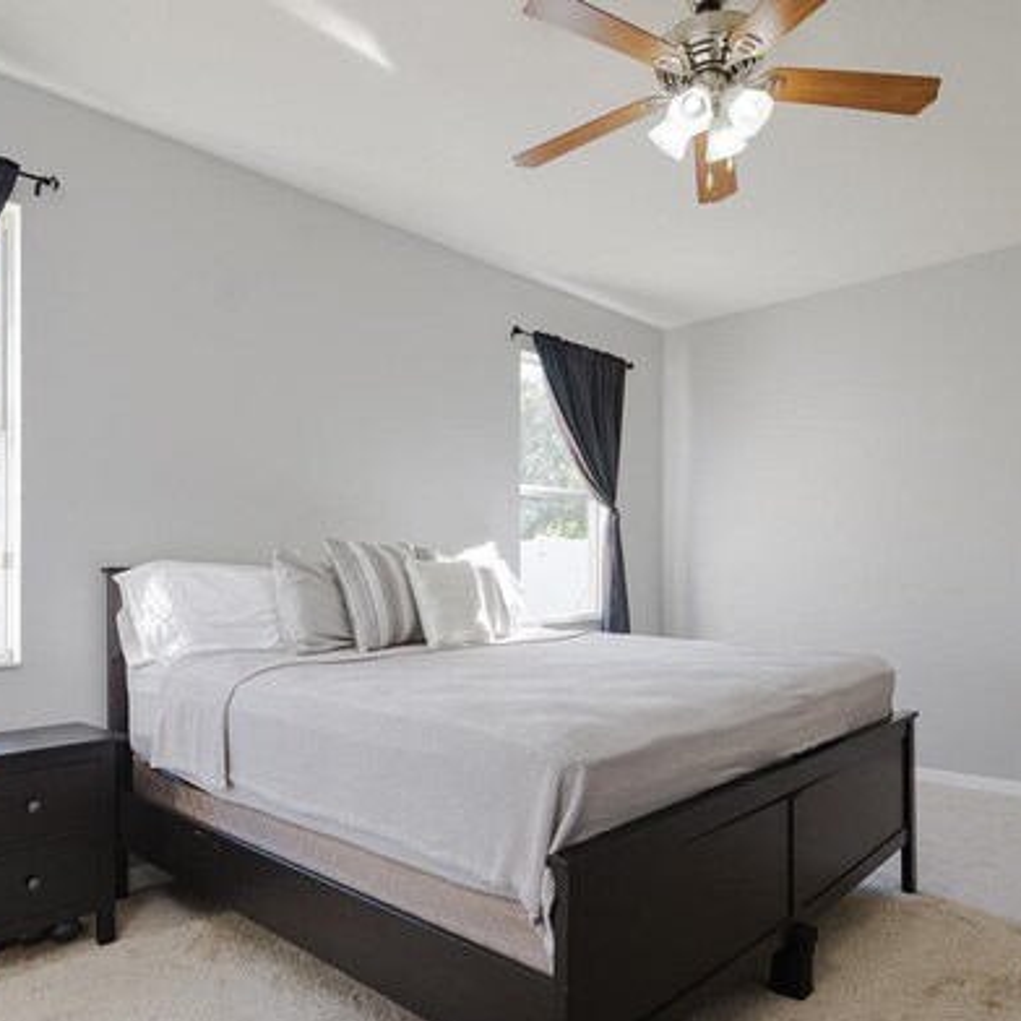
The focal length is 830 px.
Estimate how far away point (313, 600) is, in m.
2.81
